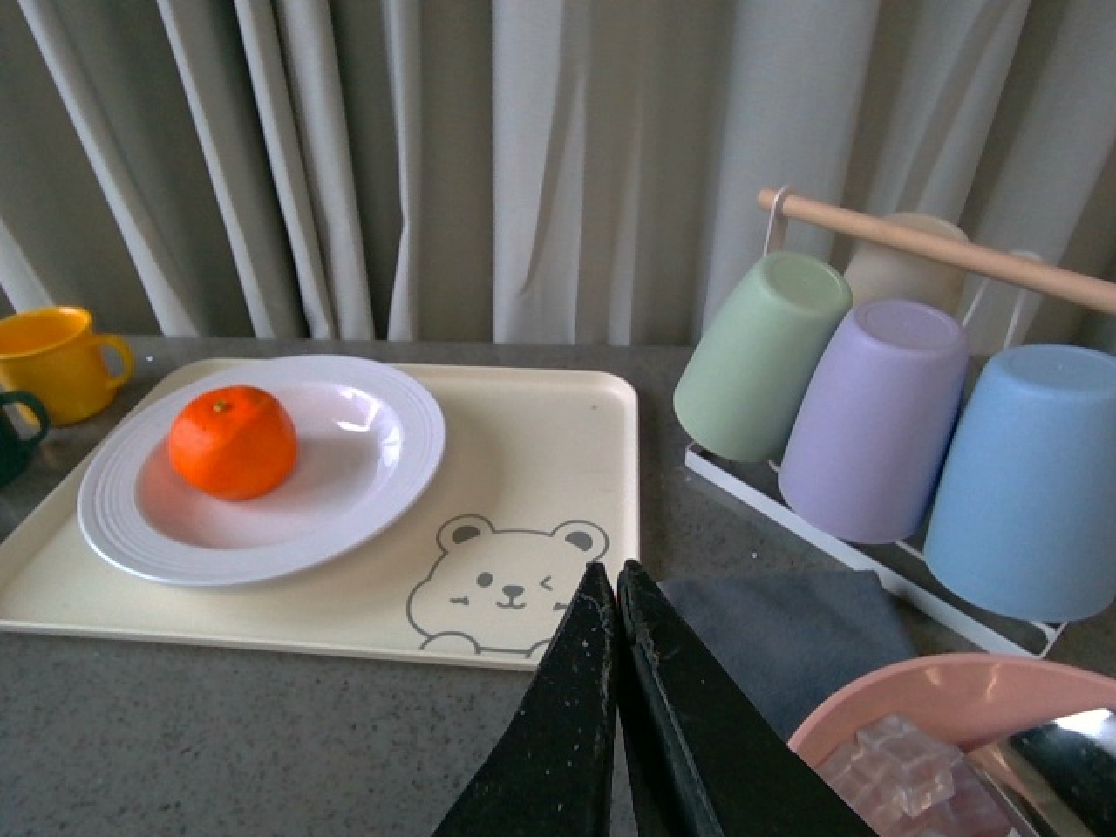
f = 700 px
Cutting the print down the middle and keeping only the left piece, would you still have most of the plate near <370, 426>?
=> yes
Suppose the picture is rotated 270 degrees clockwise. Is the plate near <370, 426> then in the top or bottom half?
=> bottom
